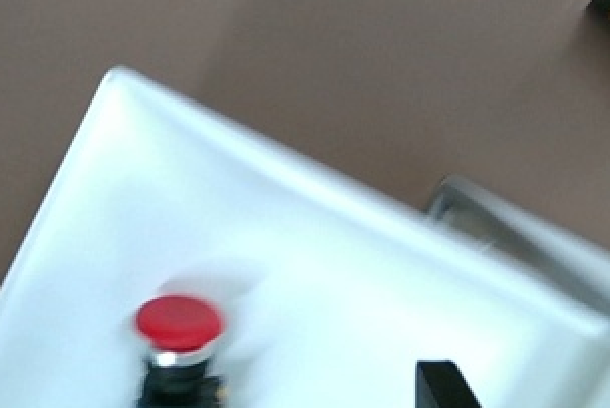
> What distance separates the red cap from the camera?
338 millimeters.
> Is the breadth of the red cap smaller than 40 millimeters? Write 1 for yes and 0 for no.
1
